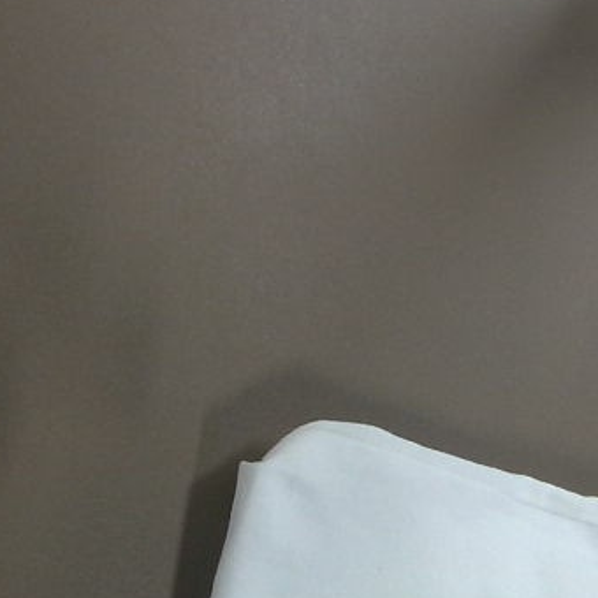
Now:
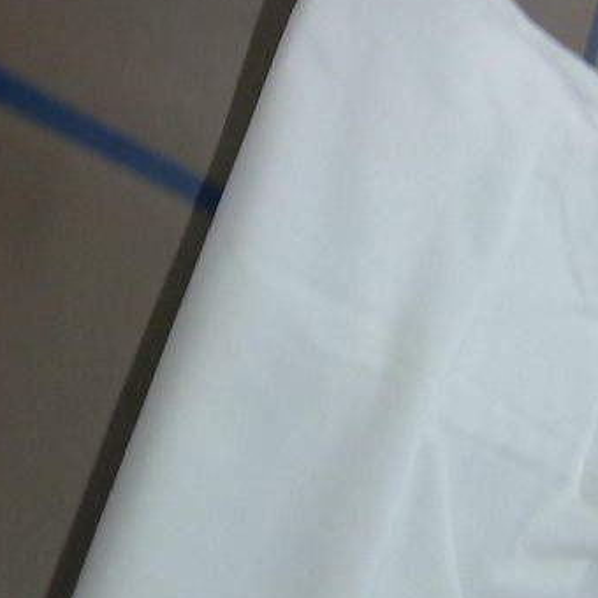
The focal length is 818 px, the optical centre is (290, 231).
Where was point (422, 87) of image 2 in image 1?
out of view
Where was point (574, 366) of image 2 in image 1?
out of view
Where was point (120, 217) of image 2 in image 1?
out of view
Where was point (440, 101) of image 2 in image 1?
out of view
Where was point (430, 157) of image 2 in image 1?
out of view
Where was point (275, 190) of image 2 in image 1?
out of view
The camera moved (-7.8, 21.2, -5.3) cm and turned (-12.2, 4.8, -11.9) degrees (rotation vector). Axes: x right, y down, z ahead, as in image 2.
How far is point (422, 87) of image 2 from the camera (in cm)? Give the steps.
In image 1: out of view, so can't triangulate
Depth by eye ≈ 31.4 cm
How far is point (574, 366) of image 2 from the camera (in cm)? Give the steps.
In image 1: out of view, so can't triangulate
Depth by eye ≈ 38.5 cm
